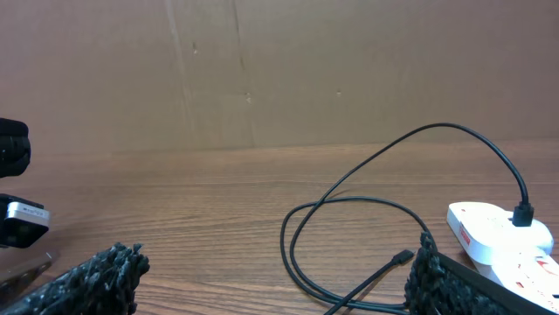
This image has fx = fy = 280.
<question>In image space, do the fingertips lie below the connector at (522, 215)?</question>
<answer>yes</answer>
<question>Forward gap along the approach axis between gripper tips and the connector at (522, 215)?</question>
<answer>145 mm</answer>
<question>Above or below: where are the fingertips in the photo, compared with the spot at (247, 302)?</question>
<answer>above</answer>
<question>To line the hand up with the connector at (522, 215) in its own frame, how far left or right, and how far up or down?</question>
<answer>228 mm right; 88 mm down</answer>
